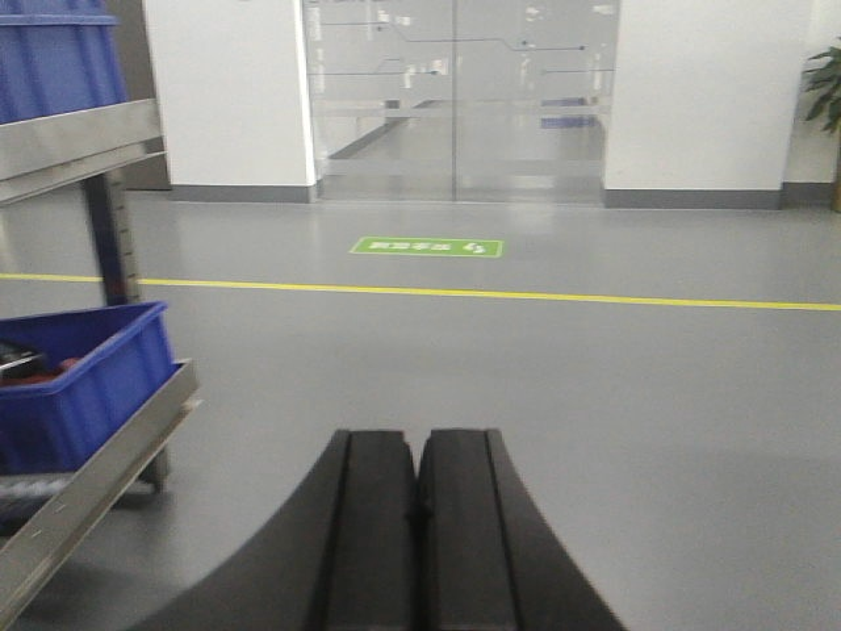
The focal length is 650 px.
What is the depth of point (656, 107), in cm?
352.5
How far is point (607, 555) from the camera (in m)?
1.303
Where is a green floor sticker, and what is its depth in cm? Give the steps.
Position in the image: (429, 245)
Opposite edges: (354, 245), (502, 249)
Size in pixels = sqrt((502 - 354)^2 + (249 - 245)^2) = 148 px
Actual size: about 72.4 cm
Distance = focal length * actual size / size in pixels = 650 * 72.4 / 148 = 318.0 cm
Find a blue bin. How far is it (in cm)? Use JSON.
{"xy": [86, 383], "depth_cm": 108.1}
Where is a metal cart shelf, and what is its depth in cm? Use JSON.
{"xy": [104, 454], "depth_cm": 108.3}
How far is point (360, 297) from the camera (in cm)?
258.1
